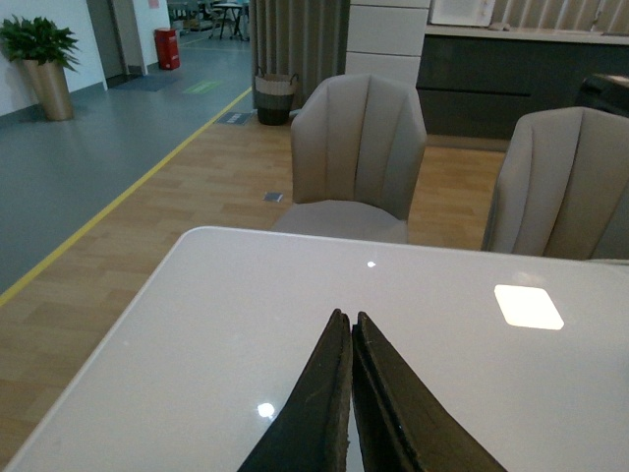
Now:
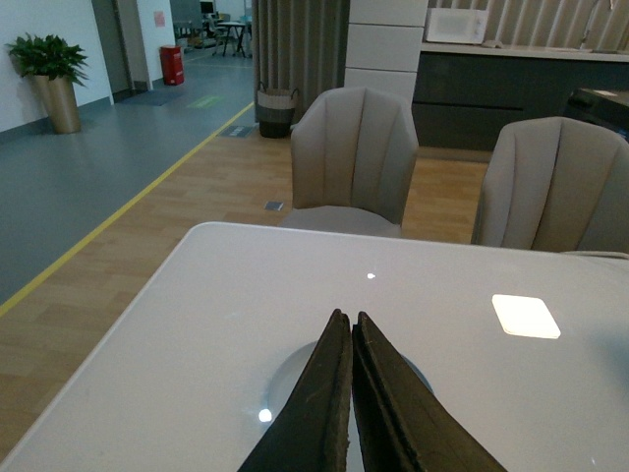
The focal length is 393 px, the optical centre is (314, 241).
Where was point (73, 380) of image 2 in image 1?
[42, 423]
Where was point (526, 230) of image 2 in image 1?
[542, 228]
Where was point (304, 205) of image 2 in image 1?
[304, 199]
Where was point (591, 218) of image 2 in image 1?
[611, 216]
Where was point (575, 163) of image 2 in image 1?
[596, 157]
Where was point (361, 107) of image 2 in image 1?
[365, 96]
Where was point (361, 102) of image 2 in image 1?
[365, 91]
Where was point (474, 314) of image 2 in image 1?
[497, 335]
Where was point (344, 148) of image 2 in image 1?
[347, 140]
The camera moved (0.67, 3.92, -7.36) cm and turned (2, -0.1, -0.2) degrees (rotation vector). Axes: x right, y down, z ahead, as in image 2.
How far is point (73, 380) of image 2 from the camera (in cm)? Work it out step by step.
In image 1: (42, 423)
Lens distortion: small
Without the rotation = (42, 423) rotated by (-2, 0.1, 0.2) degrees = (38, 439)
Shift in y = 439 - 380 = 59 px
Pixels from centre = 439 - 241 = 198 px
Depth = (focal length × move down - pixels from centre × move ahead) / shift = (393 × 3.92 - 198 × (-7.36)) / 59 = (1540.56 - (-1457.28)) / 59 = 2997.84 / 59 = 50.8 cm
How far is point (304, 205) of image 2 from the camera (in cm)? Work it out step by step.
In image 1: (304, 199)
Lens distortion: small
Without the rotation = (304, 199) rotated by (-2, 0.1, 0.2) degrees = (305, 213)
Shift in y = 213 - 205 = 8 px, too small to triangulate
Depth ≈ 154.1 cm
